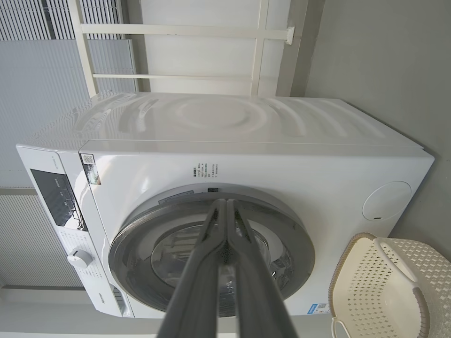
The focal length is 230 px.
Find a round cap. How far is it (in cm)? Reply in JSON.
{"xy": [386, 201], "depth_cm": 45.8}
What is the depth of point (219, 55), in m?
1.026
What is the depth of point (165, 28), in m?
0.931
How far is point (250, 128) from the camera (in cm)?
48.7
